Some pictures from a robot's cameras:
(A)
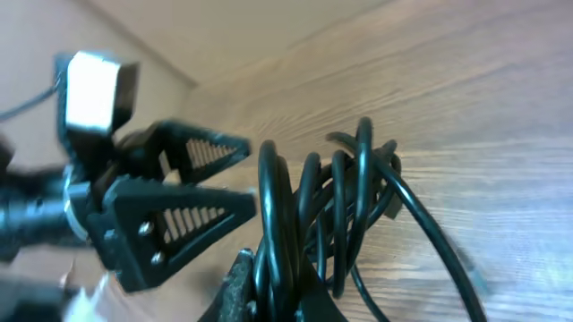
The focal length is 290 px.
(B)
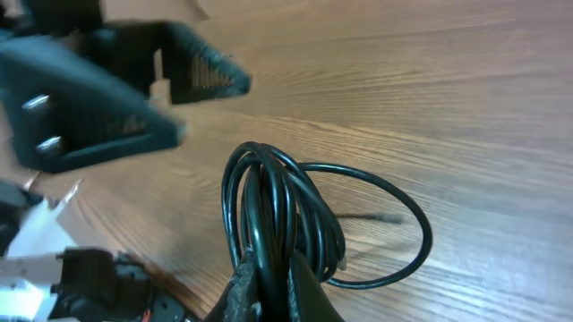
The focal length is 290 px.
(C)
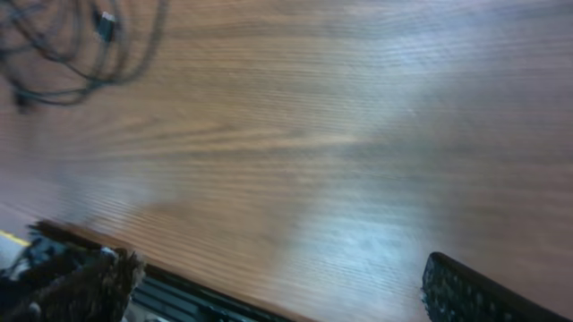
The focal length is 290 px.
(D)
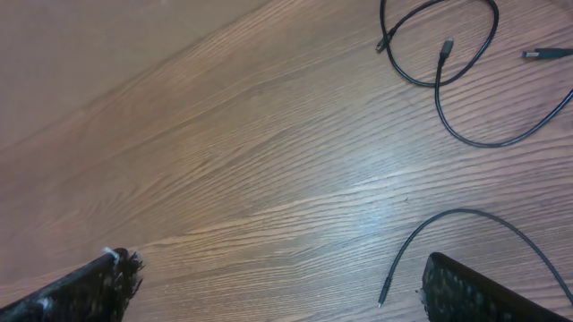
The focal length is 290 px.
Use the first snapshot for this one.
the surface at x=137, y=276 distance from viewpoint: 15.8 centimeters
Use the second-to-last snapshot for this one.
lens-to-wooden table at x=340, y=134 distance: 24.0 centimeters
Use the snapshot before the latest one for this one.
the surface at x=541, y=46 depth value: 17.3 centimeters
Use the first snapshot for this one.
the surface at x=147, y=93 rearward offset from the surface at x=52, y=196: 85.0 centimeters
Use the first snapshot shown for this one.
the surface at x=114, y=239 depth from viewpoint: 15.3 centimeters
